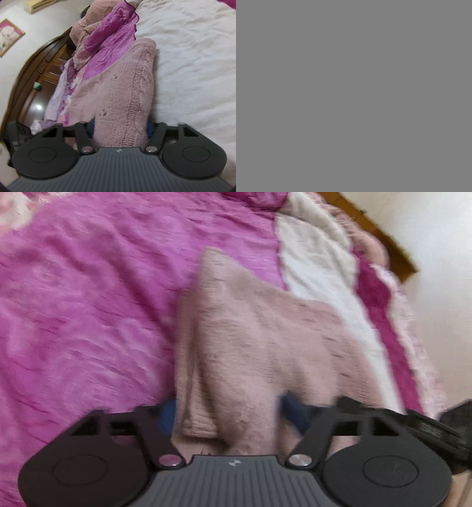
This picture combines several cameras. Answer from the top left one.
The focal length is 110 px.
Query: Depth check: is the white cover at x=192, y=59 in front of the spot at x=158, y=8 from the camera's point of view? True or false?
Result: True.
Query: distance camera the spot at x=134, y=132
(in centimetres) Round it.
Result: Approximately 9 centimetres.
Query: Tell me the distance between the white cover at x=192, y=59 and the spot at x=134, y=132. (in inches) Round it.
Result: Roughly 5 inches in a straight line.
